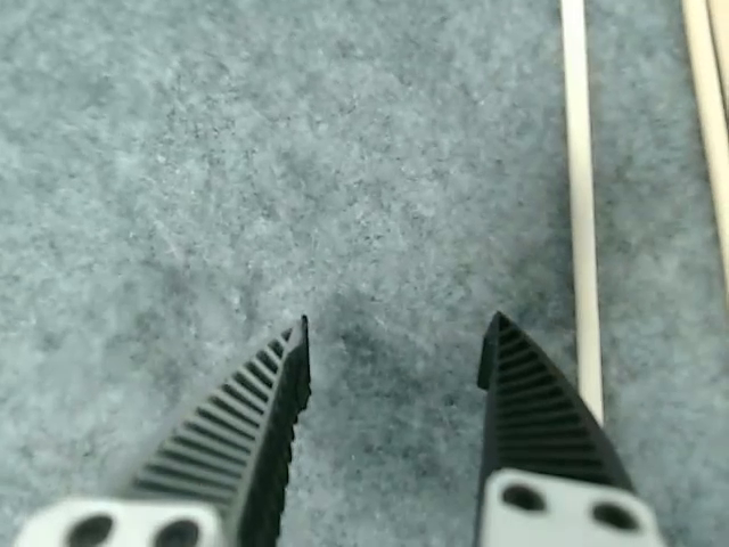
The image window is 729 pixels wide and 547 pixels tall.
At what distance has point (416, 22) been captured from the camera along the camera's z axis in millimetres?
141

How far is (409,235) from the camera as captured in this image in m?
0.138

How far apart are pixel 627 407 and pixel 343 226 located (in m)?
0.089

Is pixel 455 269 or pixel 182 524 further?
pixel 455 269

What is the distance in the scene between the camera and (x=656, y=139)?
0.477 feet

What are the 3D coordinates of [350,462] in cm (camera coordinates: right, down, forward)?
(-0.1, 5.0, 13.5)

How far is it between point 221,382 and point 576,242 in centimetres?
9.8

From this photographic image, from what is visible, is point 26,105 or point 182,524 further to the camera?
point 26,105

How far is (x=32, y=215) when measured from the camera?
0.132m

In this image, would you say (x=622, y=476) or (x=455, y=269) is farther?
(x=455, y=269)

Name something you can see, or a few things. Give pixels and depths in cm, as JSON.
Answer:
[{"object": "chopstick", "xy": [580, 205], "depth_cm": 14.0}]

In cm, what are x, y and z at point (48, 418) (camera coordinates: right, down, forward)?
(-7.7, 3.7, 13.0)

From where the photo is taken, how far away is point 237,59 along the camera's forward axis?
0.449 ft

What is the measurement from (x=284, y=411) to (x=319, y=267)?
0.140ft

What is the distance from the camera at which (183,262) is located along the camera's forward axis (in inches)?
5.24

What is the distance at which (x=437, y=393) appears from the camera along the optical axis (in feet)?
0.449

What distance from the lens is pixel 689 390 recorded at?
0.139 metres

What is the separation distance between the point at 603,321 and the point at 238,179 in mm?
104
